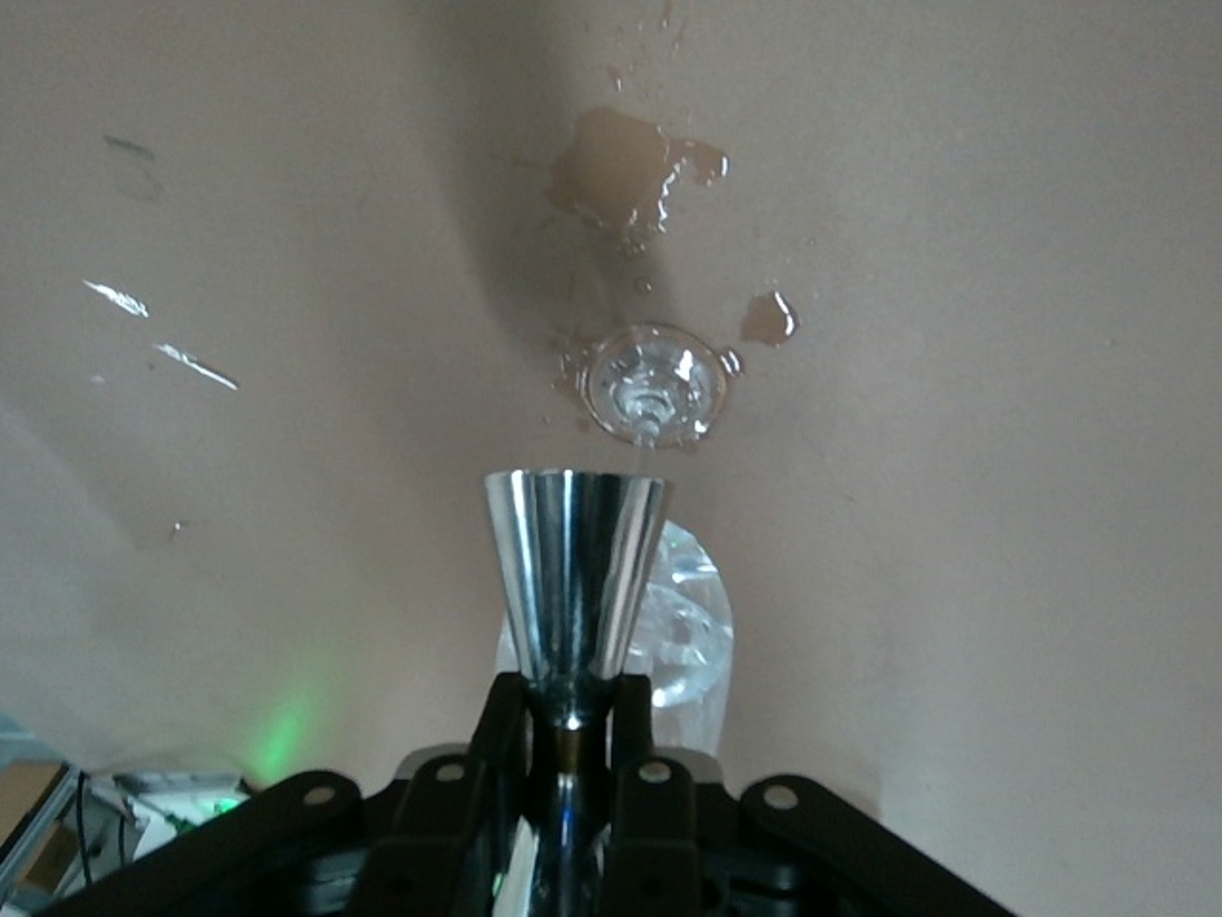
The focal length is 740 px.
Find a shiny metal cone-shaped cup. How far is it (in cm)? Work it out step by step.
Location: (575, 533)
Edges: (576, 472), (576, 728)
Size in the image = 728 - 472 = 256 px
Physical size ≈ 4.8 cm
Depth = focal length · physical size / size in the image = 740 · 4.8 / 256 = 13.9 cm
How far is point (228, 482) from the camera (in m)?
0.436
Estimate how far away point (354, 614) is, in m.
0.509
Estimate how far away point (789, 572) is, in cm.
42.3
